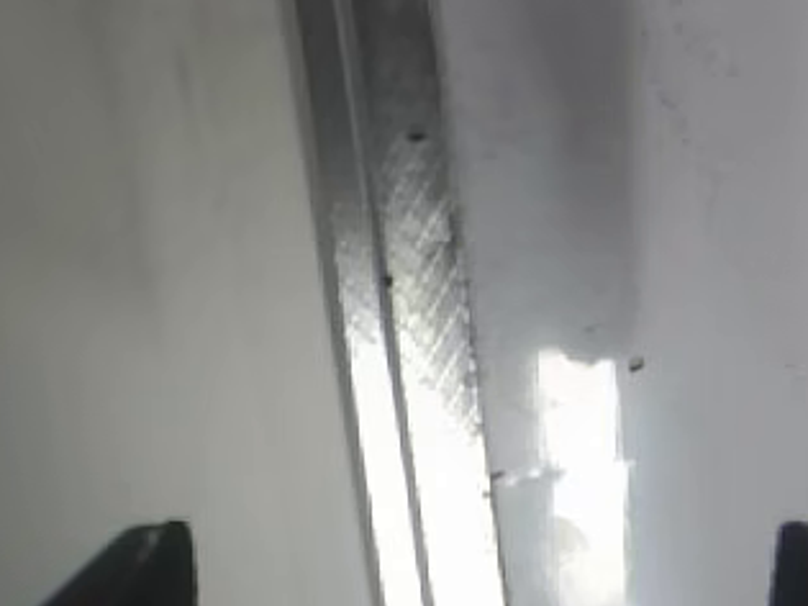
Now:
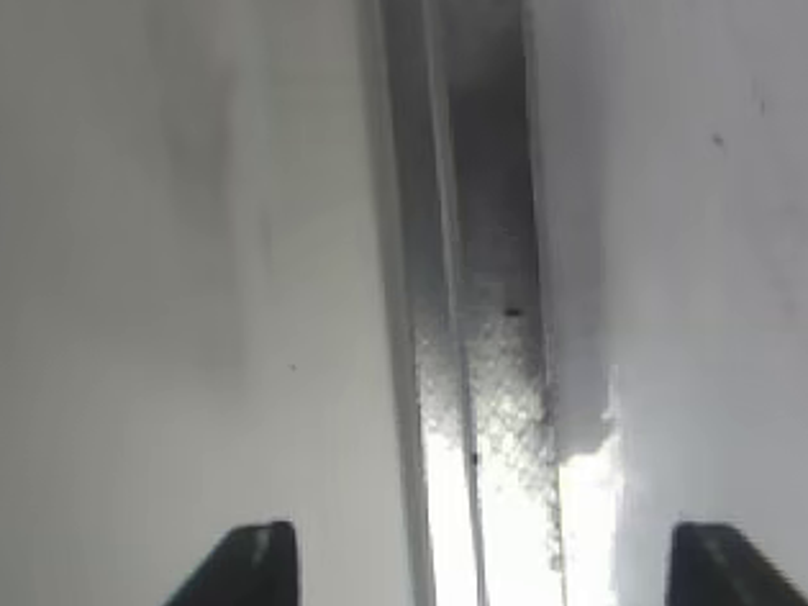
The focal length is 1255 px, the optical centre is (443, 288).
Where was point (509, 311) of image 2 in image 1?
[413, 136]
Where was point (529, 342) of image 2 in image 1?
[435, 166]
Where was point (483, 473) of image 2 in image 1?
[399, 296]
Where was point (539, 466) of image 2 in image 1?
[452, 288]
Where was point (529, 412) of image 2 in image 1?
[440, 236]
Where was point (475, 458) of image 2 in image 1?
[391, 282]
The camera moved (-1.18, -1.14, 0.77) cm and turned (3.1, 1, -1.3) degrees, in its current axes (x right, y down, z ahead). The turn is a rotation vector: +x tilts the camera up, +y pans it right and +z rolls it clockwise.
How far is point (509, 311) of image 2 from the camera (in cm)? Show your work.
Same point in image 1: (413, 136)
Lens distortion: small
Corrected for the turn = (413, 136) rotated by (-3.1, -1, 1.3) degrees = (394, 204)
Shift in x = 394 - 509 = -115 px
Pixels from centre = 394 - 443 = -49 px
Depth = (focal length * move right - pixels from centre * move ahead) / shift = (1255 * (-1.18) - (-49) * 0.77) / (-115) = (-1480.9 - (-37.73)) / (-115) = -1443.17 / (-115) = 12.5 cm
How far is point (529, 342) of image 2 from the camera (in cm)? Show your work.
Same point in image 1: (435, 166)
Lens distortion: small
Corrected for the turn = (435, 166) rotated by (-3.1, -1, 1.3) degrees = (415, 234)
Shift in x = 415 - 529 = -114 px
Pixels from centre = 415 - 443 = -28 px
Depth = (focal length * move right - pixels from centre * move ahead) / shift = (1255 * (-1.18) - (-28) * 0.77) / (-114) = (-1480.9 - (-21.56)) / (-114) = -1459.34 / (-114) = 12.8 cm
